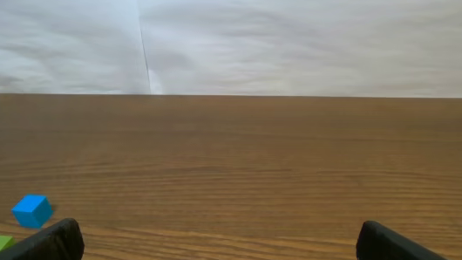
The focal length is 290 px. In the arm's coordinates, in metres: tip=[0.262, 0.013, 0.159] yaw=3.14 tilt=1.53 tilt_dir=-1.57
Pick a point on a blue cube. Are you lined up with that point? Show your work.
Blue cube: pixel (31, 210)
Where the gripper would land if lowered straight down: below the image
Offset right in the image ≈ -0.218 m
Offset up in the image ≈ 0.165 m
Image right, in the arm's axes = (cos(yaw), sin(yaw)) = (cos(3.14), sin(3.14)) = (-1.000, 0.002)
Image up, in the arm's axes = (-sin(yaw), cos(yaw)) = (-0.002, -1.000)
Move = offset right * image right + offset up * image up = -0.218 * (-1.000, 0.002) + 0.165 * (-0.002, -1.000) = (0.218, -0.165) m
Target = tip + move = (0.262, 0.013) + (0.218, -0.165) = (0.480, -0.152) m
Distance to move = sqrt(0.218^2 + (-0.165)^2) = 0.273 m
Lined up (within 0.02 m)? 0.273 >= 0.02, so no
